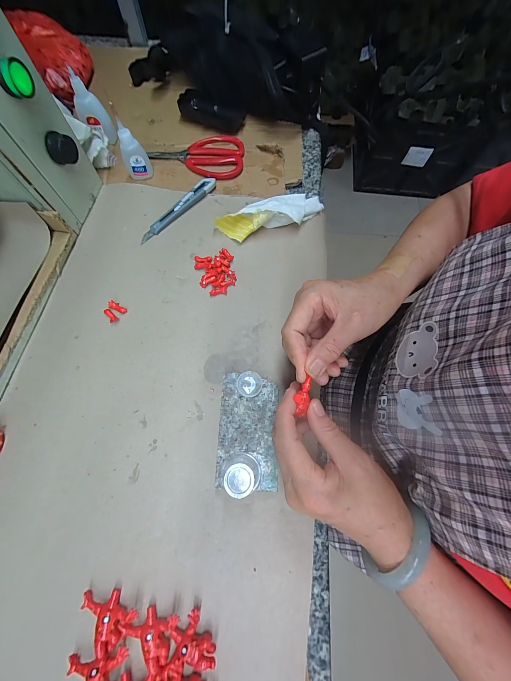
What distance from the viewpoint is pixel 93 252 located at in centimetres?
35.2

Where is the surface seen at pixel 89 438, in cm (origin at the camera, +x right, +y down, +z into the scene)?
(-17.7, 10.4, 27.6)

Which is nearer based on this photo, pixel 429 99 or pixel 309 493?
pixel 309 493

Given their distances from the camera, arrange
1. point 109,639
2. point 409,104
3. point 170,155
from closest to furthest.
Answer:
point 109,639, point 170,155, point 409,104

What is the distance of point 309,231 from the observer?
0.37 meters

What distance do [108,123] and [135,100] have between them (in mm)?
110

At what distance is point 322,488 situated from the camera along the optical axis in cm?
18.1

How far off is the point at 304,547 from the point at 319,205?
41.1 centimetres

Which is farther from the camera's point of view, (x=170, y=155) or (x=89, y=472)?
(x=170, y=155)

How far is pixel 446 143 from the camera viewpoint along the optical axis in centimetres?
119.4

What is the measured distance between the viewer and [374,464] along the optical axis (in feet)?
0.64

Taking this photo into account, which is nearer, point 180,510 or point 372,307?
point 372,307

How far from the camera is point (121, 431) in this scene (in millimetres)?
277

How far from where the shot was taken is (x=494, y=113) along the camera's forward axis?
1.14m

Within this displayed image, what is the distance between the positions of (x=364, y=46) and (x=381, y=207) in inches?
34.85

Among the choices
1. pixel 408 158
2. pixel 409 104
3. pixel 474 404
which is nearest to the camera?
pixel 474 404

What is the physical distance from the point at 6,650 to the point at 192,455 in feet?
0.71

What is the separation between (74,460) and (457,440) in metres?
0.34

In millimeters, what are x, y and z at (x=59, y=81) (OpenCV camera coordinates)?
(-330, -436, 435)

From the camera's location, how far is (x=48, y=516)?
253 millimetres

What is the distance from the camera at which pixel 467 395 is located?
0.553 feet

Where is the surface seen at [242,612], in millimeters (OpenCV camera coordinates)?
(-11, 237, 226)

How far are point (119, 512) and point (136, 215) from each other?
0.37m
